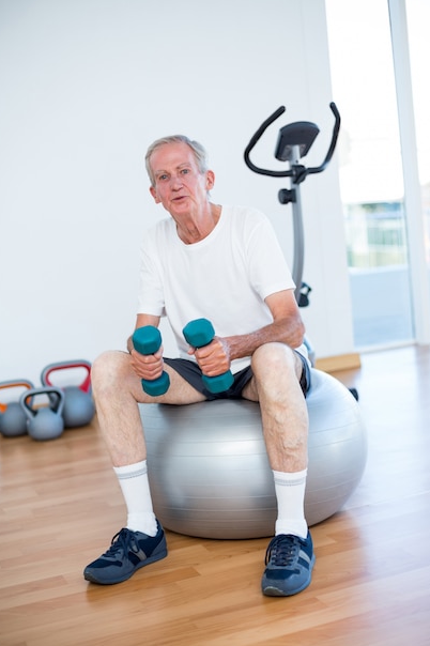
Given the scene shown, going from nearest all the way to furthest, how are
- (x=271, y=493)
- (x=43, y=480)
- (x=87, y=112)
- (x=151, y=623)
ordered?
(x=151, y=623) → (x=271, y=493) → (x=43, y=480) → (x=87, y=112)

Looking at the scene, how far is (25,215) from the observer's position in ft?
12.7

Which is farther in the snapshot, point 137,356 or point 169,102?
point 169,102

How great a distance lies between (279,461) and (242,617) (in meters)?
0.34

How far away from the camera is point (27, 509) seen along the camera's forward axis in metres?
2.46

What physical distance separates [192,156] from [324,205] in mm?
2547

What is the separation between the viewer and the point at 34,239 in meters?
3.90

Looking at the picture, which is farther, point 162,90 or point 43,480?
point 162,90

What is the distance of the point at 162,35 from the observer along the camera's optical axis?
4063 mm

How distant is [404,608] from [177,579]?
52cm

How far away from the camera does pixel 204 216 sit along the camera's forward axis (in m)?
2.00

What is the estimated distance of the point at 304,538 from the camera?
1714mm

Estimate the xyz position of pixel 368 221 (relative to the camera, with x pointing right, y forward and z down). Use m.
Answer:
(0.93, 4.74, -0.61)

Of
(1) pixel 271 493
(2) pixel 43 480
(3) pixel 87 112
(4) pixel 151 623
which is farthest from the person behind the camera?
(3) pixel 87 112

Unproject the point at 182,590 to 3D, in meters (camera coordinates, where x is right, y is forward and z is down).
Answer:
(-0.07, 1.69, 0.58)

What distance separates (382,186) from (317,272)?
0.75 metres

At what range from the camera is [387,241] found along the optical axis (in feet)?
15.8

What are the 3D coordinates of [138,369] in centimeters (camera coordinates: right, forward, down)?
(-17, 174, 10)

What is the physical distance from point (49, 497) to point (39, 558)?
586 mm

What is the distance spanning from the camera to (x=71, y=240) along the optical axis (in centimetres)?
395

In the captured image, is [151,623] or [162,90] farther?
[162,90]

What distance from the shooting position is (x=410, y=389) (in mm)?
3586

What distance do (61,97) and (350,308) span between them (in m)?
1.98
